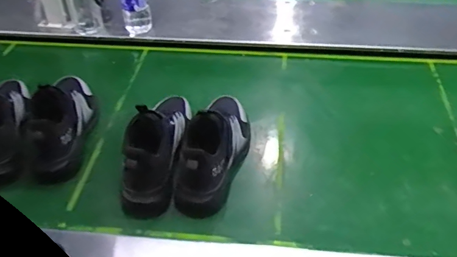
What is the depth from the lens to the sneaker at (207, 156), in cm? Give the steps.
Opposite edges: (236, 98), (183, 213)
True size parallel to the image plane ≈ 21.2 cm
Size in pixels = √((236 - 183)² + (213 - 98)²) = 127 px
Focal length ≈ 460 px
Depth = focal length × true size / size in pixels = 460 × 21.2 / 127 = 76.8 cm
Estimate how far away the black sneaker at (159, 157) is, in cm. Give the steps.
Opposite edges: (166, 97), (136, 218)
True size parallel to the image plane ≈ 20.7 cm
Size in pixels = √((166 - 136)² + (218 - 97)²) = 125 px
Depth = focal length × true size / size in pixels = 460 × 20.7 / 125 = 76.2 cm
